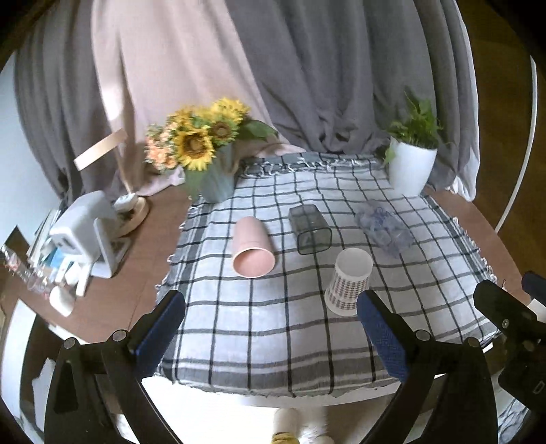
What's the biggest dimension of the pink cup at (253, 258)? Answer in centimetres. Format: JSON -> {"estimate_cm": 11.6}
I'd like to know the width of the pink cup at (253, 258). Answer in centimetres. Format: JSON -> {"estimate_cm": 6.6}
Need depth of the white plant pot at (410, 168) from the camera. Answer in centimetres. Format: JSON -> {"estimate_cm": 43.5}
